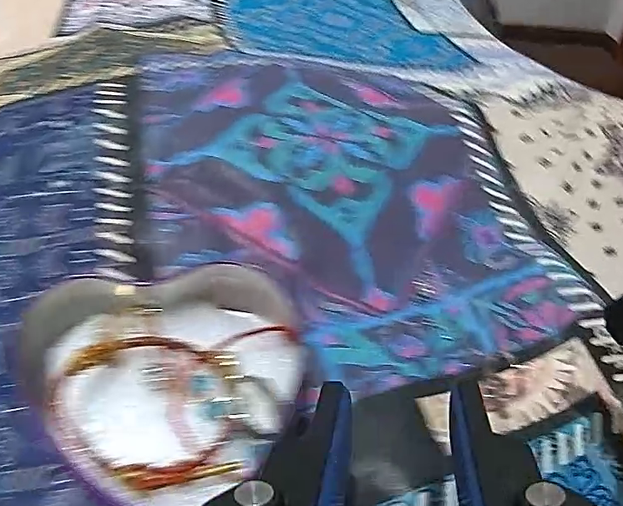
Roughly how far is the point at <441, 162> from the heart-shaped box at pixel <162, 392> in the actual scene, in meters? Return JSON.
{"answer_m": 0.190}
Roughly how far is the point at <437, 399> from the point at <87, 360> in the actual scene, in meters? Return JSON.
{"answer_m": 0.133}
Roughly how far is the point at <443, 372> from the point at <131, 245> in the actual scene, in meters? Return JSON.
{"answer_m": 0.147}
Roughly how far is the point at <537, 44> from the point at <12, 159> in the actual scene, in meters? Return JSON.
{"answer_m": 2.062}
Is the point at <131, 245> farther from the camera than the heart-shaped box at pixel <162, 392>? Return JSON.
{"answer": true}
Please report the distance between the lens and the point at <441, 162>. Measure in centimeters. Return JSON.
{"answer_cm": 27.3}
